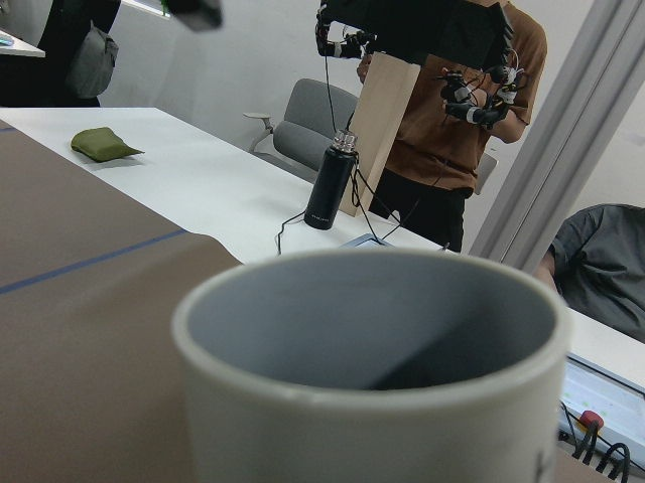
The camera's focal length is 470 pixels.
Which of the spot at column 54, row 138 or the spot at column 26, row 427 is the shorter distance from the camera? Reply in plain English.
Between the spot at column 54, row 138 and the spot at column 26, row 427, the one closer to the camera is the spot at column 26, row 427.
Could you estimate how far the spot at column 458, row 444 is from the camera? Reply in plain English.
The estimated depth of the spot at column 458, row 444 from the camera is 3.2 inches.
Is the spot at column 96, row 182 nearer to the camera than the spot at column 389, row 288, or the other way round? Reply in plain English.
From the camera's viewpoint, the closer of the spot at column 389, row 288 and the spot at column 96, row 182 is the spot at column 389, row 288.
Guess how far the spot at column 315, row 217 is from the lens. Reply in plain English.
Along the camera's viewing axis, the spot at column 315, row 217 is 42.2 inches out.
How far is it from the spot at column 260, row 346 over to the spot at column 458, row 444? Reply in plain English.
A string stretched from the spot at column 260, row 346 to the spot at column 458, row 444 would measure 2.6 inches.
